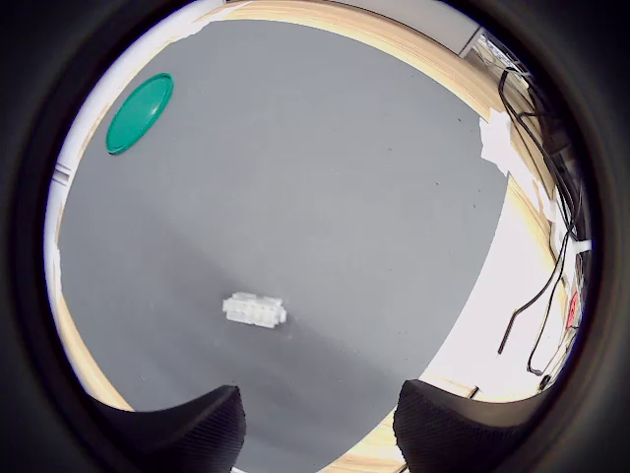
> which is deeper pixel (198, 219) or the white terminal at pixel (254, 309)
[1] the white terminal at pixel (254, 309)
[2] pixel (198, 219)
2
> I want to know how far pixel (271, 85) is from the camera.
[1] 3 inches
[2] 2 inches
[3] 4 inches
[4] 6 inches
4
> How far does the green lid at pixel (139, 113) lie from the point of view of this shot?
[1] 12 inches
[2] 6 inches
2
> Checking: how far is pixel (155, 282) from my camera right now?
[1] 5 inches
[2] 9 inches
1
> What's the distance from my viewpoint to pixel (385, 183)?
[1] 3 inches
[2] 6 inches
2
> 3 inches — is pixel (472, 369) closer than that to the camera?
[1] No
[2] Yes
1
